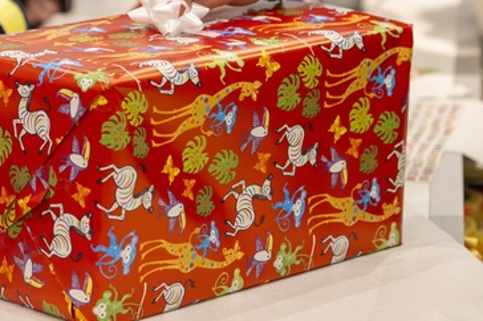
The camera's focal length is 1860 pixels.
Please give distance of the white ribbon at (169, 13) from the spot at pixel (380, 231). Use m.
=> I'd say 0.30 m.
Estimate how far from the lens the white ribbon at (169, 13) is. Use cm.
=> Its depth is about 173 cm.
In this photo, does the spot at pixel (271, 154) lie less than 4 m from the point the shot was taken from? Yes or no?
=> Yes.
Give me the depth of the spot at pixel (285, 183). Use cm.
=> Its depth is about 169 cm.
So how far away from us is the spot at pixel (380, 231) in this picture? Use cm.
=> I'd estimate 179 cm.
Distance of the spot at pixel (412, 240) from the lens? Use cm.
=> It's roughly 181 cm from the lens.
